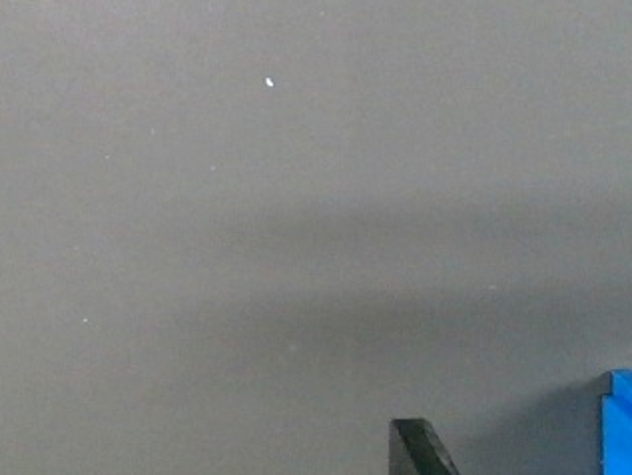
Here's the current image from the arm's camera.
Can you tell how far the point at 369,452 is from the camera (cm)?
Estimated at 63.0 cm.
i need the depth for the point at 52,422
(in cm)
That's 58.8 cm.
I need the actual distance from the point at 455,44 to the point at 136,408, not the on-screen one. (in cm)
36.1 cm or so.
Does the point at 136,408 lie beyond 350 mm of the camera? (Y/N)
Y
